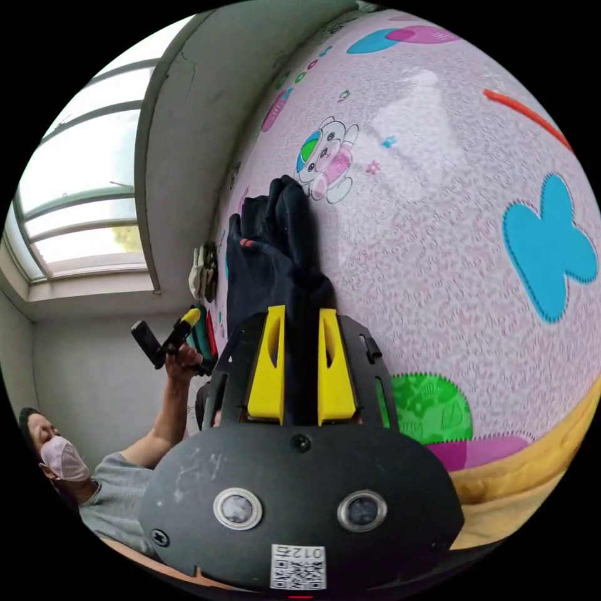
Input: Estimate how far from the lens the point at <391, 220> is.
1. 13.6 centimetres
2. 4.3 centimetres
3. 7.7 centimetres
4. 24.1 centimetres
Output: 1
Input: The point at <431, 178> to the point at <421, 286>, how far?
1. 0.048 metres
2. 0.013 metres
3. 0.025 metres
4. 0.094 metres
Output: 4
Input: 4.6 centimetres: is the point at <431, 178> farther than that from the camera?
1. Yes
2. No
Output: 1
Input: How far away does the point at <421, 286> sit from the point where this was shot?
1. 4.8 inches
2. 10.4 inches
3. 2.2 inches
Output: 1
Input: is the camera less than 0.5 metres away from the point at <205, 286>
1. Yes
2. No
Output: 2
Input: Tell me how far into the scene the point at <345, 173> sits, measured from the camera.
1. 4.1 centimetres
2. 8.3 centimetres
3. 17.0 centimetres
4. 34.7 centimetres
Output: 3
